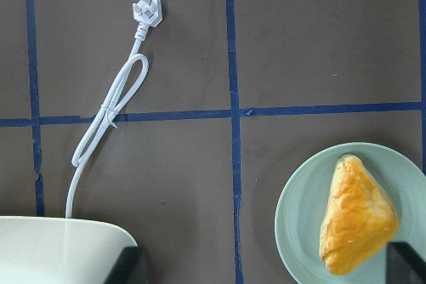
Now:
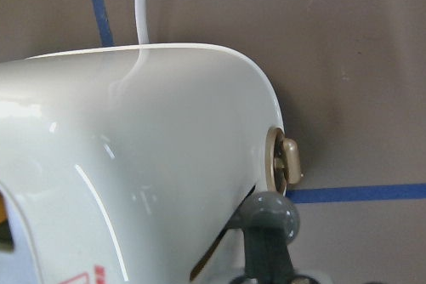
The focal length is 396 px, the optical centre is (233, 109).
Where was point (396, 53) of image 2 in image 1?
[196, 236]
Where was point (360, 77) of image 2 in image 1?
[180, 246]
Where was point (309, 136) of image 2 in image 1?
[152, 273]
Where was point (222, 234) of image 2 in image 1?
out of view
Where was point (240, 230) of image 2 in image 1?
out of view
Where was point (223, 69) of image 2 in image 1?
[114, 246]
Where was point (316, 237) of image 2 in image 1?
out of view
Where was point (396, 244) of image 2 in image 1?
out of view
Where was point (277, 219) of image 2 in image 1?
out of view
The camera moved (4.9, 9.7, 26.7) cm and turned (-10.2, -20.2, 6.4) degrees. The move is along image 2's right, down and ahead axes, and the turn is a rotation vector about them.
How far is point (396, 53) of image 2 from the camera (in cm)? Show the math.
Match in image 1: (196, 236)
Lens distortion: small
With the camera's turn undone = (196, 236) rotated by (10.2, 20.2, -6.4) degrees = (347, 160)
Shift in y = 160 − 53 = 107 px
Pixels from centre = 160 − 109 = 51 px
Depth = (focal length × move down − pixels from centre × move ahead) ÷ shift = (396 × 9.7 − 51 × 26.7) ÷ 107 = (3841.2 − 1361.7) ÷ 107 = 2479.5 ÷ 107 = 23.2 cm
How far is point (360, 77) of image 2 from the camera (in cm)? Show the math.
Match in image 1: (180, 246)
Lens distortion: small
With the camera's turn undone = (180, 246) rotated by (10.2, 20.2, -6.4) degrees = (332, 169)
Shift in y = 169 − 77 = 92 px
Pixels from centre = 169 − 109 = 60 px
Depth = (focal length × move down − pixels from centre × move ahead) ÷ shift = (396 × 9.7 − 60 × 26.7) ÷ 92 = (3841.2 − 1602) ÷ 92 = 2239.2 ÷ 92 = 24.3 cm
